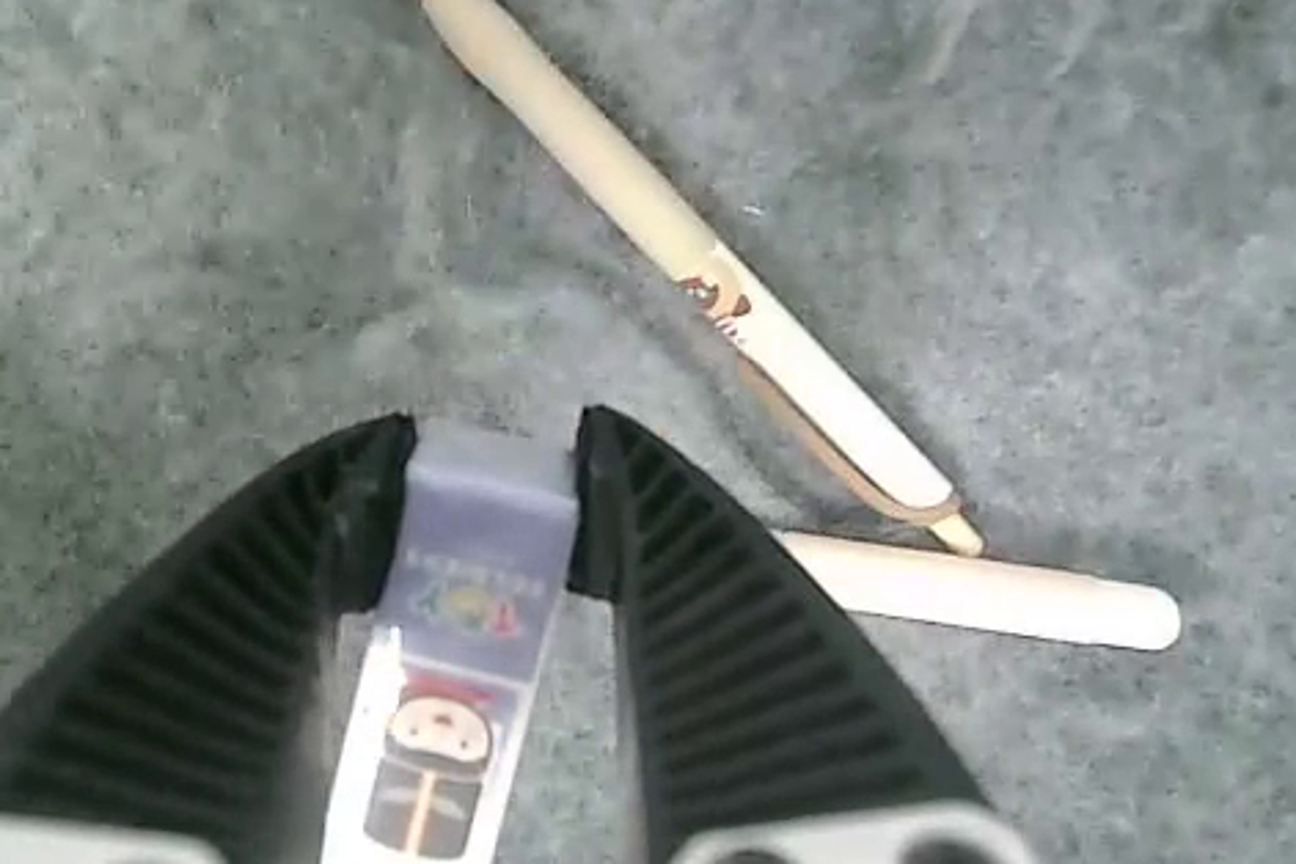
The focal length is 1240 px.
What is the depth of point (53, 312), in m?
0.225
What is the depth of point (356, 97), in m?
0.211
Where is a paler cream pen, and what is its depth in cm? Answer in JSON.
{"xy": [978, 592], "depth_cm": 22.6}
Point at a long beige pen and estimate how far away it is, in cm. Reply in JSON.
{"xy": [650, 224], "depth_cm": 21.2}
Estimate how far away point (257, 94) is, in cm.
21.1
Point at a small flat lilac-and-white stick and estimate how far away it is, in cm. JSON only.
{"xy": [444, 692], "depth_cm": 12.3}
